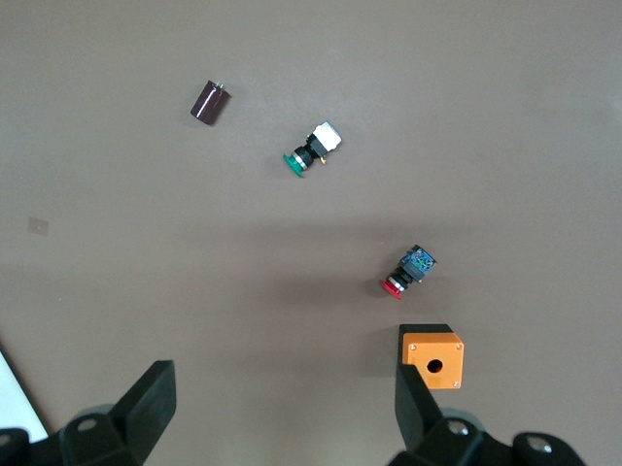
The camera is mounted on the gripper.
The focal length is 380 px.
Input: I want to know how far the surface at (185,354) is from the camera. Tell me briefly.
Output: The camera is separated from the surface at (185,354) by 591 mm.
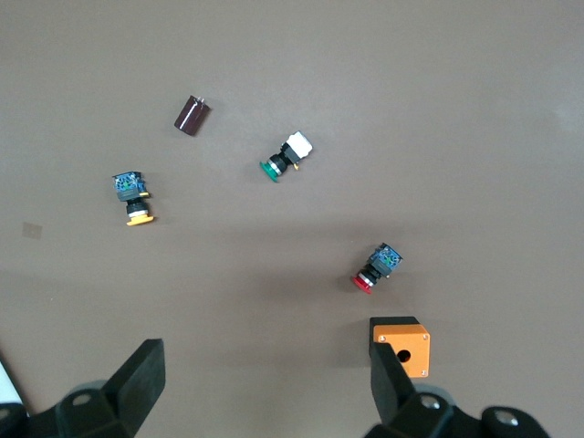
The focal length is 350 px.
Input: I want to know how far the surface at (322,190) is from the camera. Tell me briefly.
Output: The camera is separated from the surface at (322,190) by 548 mm.
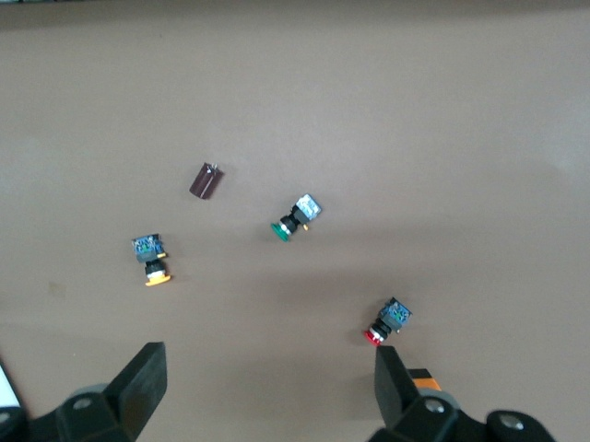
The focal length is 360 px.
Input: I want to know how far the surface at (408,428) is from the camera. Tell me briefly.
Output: The camera is separated from the surface at (408,428) by 95 mm.
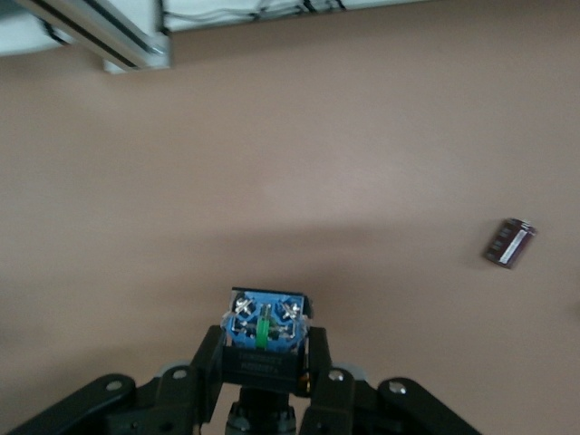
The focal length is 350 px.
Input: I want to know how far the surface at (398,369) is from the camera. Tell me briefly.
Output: The camera is separated from the surface at (398,369) by 418 mm.
